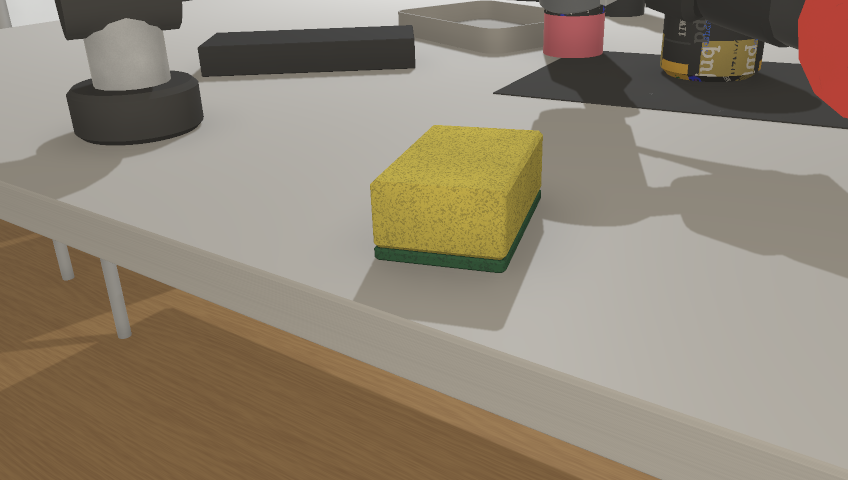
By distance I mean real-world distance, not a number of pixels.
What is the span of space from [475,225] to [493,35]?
1.652 ft

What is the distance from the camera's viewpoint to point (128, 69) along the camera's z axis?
0.525 meters

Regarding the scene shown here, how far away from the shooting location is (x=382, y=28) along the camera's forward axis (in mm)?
783

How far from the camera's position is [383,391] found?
4.683 feet

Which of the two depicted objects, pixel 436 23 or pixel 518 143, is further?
pixel 436 23

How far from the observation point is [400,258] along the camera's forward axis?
13.52 inches

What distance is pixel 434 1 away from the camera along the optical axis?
119.9 centimetres

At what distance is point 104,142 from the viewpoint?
527 millimetres

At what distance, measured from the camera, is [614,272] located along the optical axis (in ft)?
1.080

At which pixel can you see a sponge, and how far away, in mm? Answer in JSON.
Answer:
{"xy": [458, 198], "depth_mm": 322}

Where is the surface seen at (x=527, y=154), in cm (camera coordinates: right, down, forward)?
(4.9, -4.1, 36.3)

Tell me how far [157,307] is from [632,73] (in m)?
1.377

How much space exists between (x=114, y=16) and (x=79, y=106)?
6.6 centimetres

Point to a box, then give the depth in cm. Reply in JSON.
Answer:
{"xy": [308, 51], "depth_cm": 72.4}

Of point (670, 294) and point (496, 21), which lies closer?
point (670, 294)

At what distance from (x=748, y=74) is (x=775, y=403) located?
1.523ft

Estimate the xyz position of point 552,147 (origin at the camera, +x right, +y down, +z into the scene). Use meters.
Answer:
(0.083, -0.060, 0.493)

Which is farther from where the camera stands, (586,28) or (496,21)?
(496,21)

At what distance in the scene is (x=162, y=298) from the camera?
179.5 centimetres
